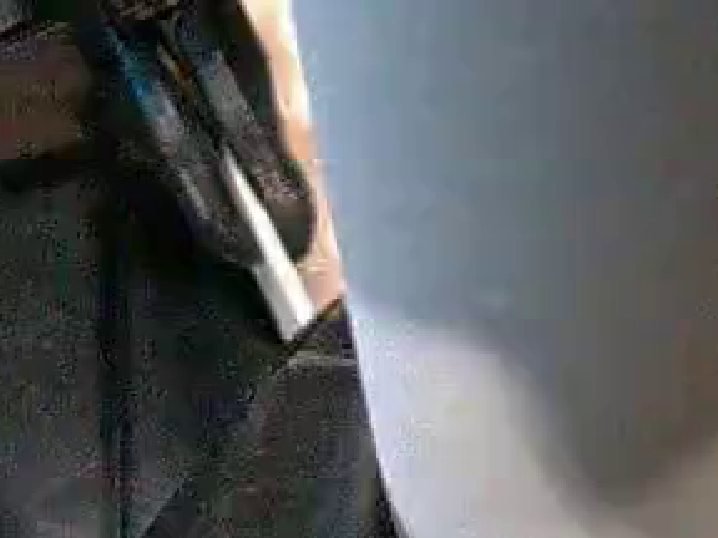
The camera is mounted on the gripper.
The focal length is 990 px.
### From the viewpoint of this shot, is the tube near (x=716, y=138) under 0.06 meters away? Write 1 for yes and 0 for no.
1

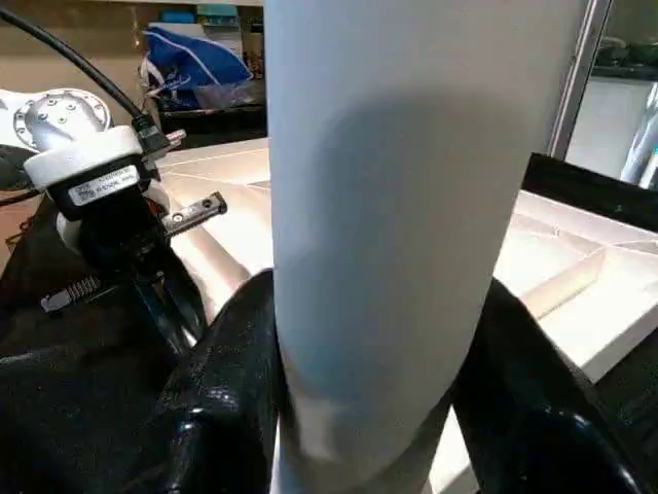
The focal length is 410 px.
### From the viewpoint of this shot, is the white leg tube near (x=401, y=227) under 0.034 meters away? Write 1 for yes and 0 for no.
0

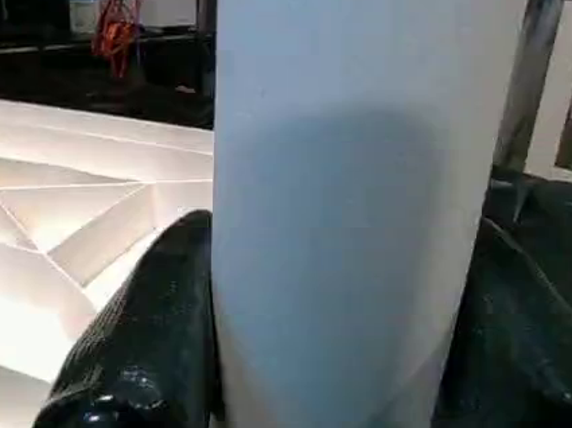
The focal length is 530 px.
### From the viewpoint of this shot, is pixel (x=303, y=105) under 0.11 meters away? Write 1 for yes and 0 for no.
1

